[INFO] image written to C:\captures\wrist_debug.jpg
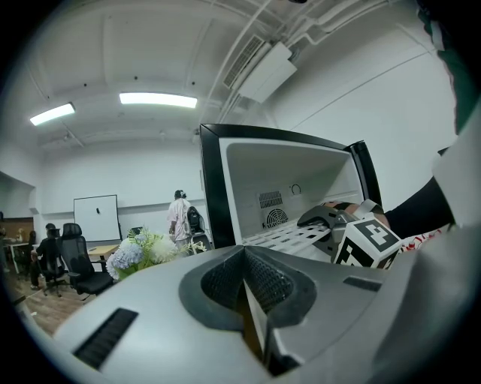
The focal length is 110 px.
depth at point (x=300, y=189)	0.42 m
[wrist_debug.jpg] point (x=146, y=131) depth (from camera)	1.97 m
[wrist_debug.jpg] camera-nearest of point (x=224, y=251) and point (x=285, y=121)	point (x=224, y=251)
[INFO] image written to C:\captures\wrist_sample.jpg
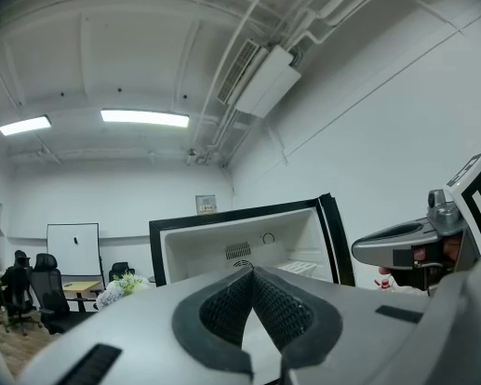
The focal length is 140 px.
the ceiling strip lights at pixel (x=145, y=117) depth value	1.57 m
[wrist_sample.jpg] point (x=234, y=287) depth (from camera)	0.08 m
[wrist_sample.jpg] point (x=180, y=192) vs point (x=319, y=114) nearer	point (x=319, y=114)
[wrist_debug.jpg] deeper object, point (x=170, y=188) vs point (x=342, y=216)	point (x=170, y=188)
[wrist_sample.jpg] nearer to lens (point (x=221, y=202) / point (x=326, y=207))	point (x=326, y=207)
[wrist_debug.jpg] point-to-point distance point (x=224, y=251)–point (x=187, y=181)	2.88 m
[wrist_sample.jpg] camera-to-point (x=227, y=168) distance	3.63 m
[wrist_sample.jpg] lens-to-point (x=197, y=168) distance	3.33 m
